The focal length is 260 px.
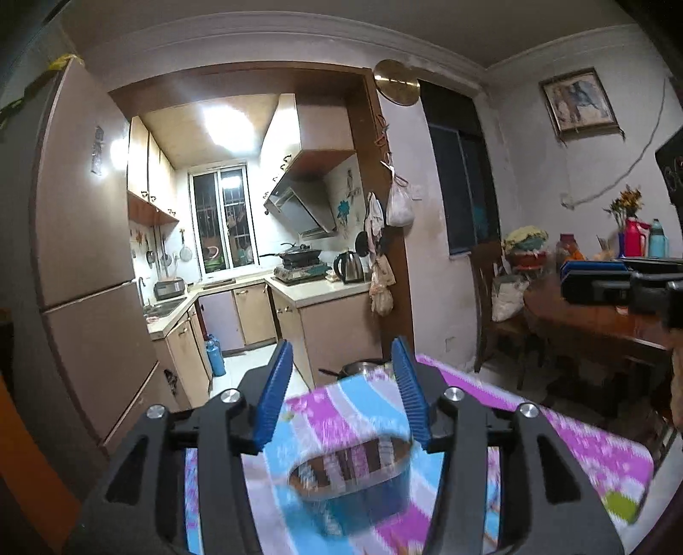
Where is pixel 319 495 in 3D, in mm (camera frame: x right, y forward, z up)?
(-25, 214, -229)

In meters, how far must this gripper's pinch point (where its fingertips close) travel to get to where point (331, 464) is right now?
0.256

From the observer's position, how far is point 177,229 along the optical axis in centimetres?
268.2

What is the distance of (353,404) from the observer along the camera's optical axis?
583 millimetres

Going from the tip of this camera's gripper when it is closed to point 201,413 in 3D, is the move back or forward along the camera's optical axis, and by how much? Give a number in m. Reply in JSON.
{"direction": "back", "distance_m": 0.066}

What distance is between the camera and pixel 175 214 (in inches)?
95.94

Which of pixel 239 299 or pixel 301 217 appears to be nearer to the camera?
pixel 301 217

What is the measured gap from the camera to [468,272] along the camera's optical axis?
5.409ft

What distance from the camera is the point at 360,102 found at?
130.5 centimetres

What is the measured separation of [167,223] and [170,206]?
1.620 ft

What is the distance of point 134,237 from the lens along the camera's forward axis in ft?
6.372

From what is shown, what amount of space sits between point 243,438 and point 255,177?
11.391 feet

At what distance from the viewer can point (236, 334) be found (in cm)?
272.2

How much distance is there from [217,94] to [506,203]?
230.8 centimetres

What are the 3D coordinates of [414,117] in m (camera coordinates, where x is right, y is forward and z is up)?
(0.450, 1.363, 1.032)

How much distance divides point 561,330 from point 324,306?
4.067 ft

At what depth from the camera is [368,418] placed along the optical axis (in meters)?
0.520

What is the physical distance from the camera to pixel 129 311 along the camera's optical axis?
702 mm

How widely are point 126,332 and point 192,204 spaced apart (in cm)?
269.0

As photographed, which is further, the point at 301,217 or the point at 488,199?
the point at 301,217

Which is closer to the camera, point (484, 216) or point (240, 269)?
point (484, 216)

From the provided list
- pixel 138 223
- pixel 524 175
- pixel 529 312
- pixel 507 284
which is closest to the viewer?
pixel 529 312

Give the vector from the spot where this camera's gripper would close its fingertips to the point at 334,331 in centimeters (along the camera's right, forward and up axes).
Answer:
(-4.8, 146.0, -26.1)

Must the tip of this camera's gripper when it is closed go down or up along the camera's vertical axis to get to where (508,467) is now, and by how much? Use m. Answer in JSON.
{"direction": "down", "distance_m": 0.020}

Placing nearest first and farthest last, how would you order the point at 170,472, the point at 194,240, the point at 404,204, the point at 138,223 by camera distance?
the point at 170,472, the point at 404,204, the point at 138,223, the point at 194,240

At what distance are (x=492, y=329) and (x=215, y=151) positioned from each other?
3190mm

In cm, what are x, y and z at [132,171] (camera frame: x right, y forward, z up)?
(-138.9, 119.1, 73.1)
